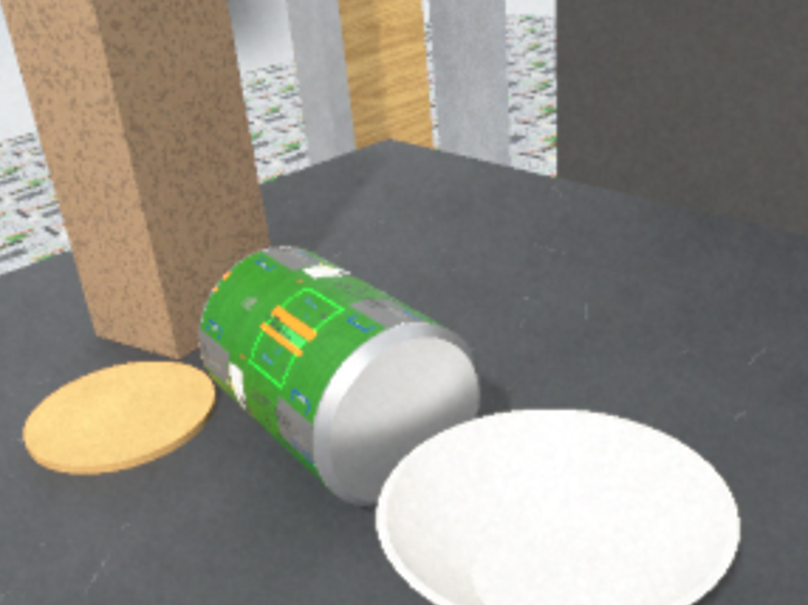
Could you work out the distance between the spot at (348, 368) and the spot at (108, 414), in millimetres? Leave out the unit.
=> 164
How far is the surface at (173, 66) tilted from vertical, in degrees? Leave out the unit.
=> 0
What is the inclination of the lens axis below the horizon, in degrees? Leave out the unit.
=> 26
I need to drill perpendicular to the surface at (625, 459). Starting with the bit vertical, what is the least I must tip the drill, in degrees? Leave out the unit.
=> 49
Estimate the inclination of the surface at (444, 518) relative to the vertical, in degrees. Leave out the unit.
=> 44
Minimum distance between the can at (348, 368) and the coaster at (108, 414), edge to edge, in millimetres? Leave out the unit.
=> 14
